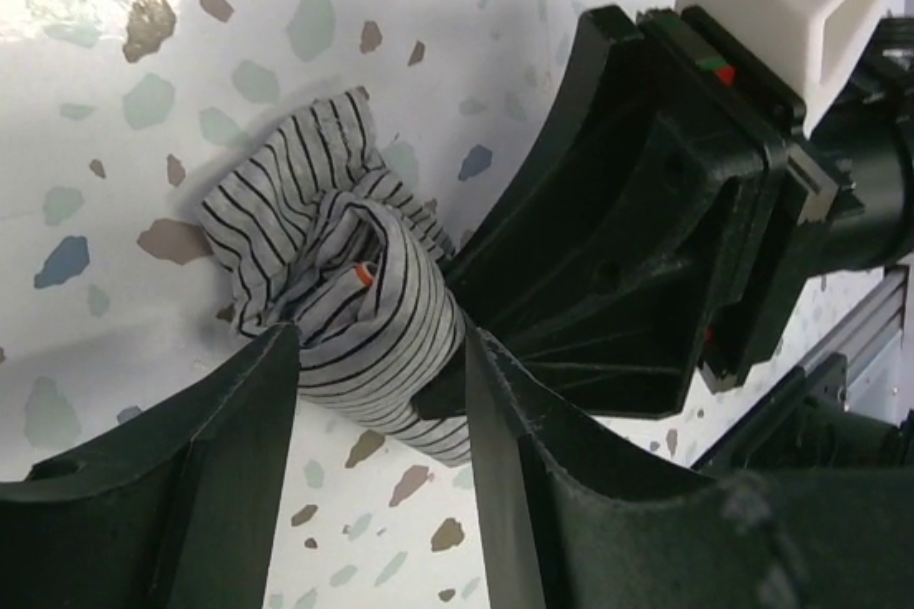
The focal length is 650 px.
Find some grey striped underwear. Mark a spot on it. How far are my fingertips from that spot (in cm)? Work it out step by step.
Where the fingertips would meet: pixel (380, 342), depth ≈ 14.8 cm
Grey striped underwear: pixel (327, 245), depth ≈ 18.5 cm
Forward = object depth − fingertip depth = 18.5 − 14.8 = 3.7 cm
Right of the fingertips ≈ -1.7 cm
Down from the fingertips ≈ -2.1 cm
Distance = √(forward² + right² + down²) = √(3.7² + (-1.7)² + (-2.1)²) = 4.6 cm
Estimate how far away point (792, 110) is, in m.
0.13
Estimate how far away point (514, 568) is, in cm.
8.1
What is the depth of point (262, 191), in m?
0.18
